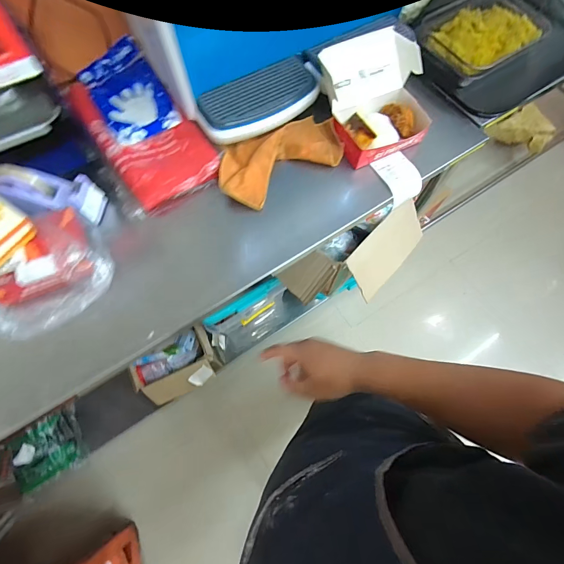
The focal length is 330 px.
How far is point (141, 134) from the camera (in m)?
0.678
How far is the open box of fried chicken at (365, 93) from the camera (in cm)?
69.9
